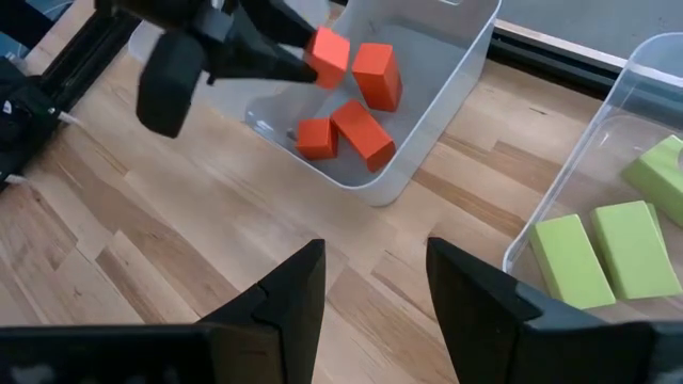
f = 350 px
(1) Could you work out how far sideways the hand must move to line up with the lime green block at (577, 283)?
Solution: right: 14.1 cm
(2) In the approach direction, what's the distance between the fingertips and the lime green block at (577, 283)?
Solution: 9.5 cm
